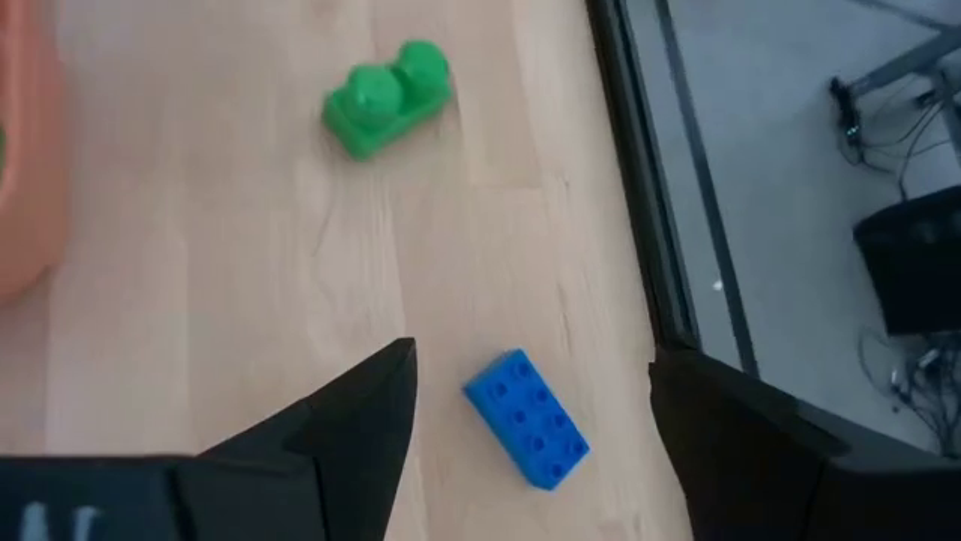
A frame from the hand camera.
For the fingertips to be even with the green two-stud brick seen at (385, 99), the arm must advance 14.0 cm.
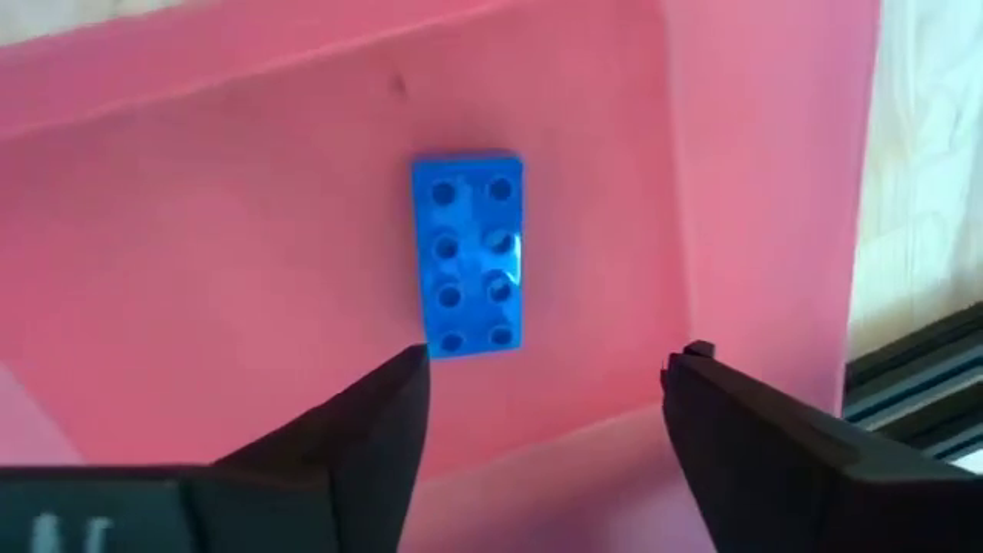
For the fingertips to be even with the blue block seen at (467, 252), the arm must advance 5.5 cm.
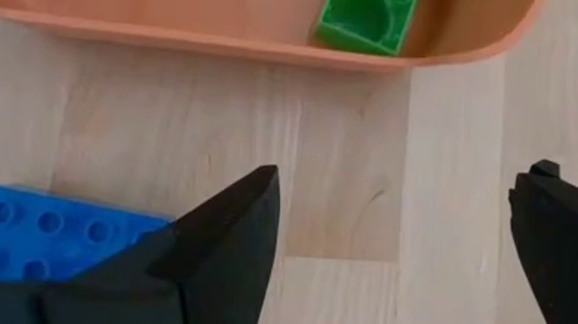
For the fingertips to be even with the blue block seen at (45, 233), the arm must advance 3.7 cm.
